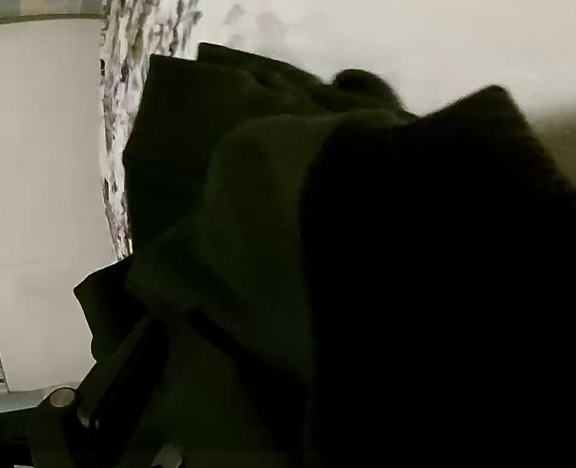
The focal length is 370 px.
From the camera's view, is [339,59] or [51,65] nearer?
[339,59]

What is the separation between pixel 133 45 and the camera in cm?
41.1

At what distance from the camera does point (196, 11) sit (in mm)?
205

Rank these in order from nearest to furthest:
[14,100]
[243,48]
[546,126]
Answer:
1. [546,126]
2. [243,48]
3. [14,100]

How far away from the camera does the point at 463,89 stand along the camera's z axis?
0.07 meters

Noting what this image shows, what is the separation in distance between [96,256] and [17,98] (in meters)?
0.60

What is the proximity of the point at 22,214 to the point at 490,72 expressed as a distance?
121.3 cm

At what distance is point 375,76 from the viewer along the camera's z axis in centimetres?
9.6

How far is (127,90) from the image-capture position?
45.4 cm

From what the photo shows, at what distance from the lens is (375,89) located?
3.76 inches

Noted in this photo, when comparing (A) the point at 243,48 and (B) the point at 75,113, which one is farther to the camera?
(B) the point at 75,113

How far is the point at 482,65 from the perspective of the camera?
0.07m

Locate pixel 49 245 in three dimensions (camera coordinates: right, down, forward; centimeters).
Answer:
(-74.1, 4.2, 96.1)

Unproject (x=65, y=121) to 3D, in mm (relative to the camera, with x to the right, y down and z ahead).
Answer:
(-731, -360, 995)

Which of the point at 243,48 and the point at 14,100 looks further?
the point at 14,100

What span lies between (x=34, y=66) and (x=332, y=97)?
1295mm

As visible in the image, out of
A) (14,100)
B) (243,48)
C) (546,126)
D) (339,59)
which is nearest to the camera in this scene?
(546,126)

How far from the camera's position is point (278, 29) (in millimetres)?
132

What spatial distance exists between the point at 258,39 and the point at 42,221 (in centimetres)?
109.7

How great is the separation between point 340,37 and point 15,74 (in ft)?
4.26

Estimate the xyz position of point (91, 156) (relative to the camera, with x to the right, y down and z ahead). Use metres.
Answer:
(-0.643, -0.246, 1.050)

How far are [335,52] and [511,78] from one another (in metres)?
0.06

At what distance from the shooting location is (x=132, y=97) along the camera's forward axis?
1.395 ft
